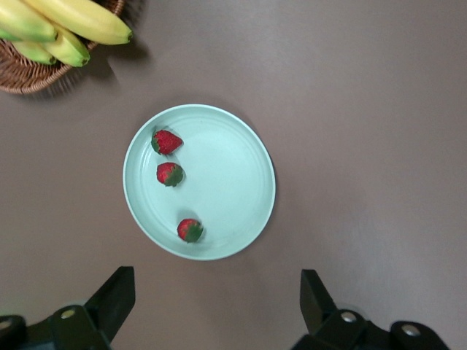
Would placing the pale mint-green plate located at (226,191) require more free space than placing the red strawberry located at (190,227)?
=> yes
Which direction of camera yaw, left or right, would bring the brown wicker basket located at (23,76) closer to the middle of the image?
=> left
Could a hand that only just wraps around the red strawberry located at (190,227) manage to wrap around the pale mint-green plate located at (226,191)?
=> no
